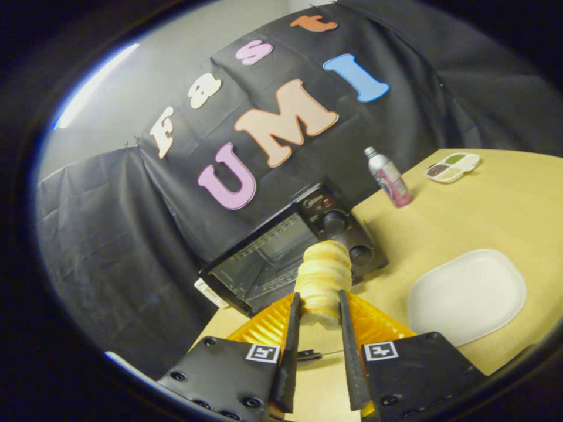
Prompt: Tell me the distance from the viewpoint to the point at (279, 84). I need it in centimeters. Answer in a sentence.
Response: In camera coordinates, the point at (279, 84) has a depth of 64.4 cm.

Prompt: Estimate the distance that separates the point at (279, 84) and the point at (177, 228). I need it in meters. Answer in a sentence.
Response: Taking depth into account, the point at (279, 84) and the point at (177, 228) are 0.983 m apart.

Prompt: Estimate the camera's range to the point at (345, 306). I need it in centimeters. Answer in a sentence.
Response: The distance between the lens and the point at (345, 306) is 10.0 cm.

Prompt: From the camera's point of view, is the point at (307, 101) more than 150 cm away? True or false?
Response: False.

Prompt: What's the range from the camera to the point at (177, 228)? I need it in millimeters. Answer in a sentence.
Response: The point at (177, 228) sits 999 mm from the camera.

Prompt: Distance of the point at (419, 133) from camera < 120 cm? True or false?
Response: True.

